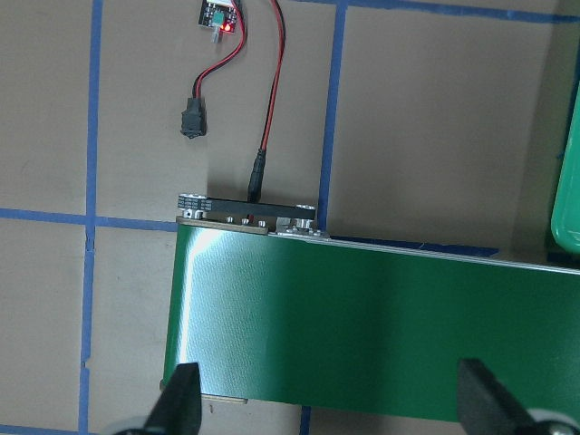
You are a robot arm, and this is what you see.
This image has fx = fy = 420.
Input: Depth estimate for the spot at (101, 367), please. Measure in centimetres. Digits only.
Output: 44.9
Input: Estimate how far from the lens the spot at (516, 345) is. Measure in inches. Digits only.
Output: 14.5
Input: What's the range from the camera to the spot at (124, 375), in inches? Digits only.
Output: 17.7
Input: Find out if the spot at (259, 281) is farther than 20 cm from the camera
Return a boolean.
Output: True
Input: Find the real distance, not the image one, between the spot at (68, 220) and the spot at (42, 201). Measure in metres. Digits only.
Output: 0.033
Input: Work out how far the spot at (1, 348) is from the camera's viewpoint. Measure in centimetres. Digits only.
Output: 44.7
